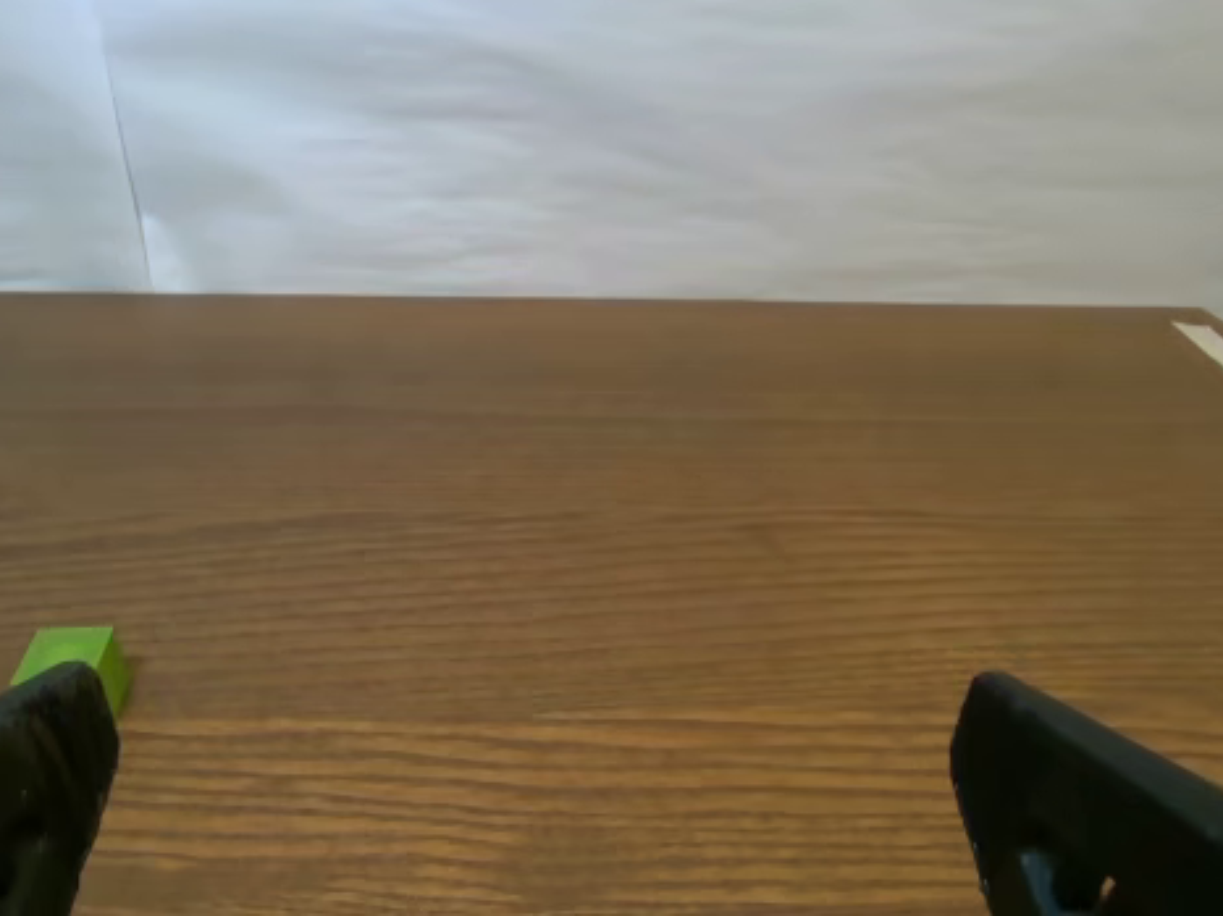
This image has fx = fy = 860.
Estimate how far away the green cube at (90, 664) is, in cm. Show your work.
True size ~ 3.5 cm
Edge pixels: (30, 646), (130, 677)
Size in pixels = sqrt((130 - 30)**2 + (677 - 646)**2) = 105 px
Distance = focal length * true size / size in pixels = 860 * 3.5 / 105 = 28.7 cm
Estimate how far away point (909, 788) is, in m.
0.30
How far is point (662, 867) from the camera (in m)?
0.27
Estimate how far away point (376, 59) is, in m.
0.55
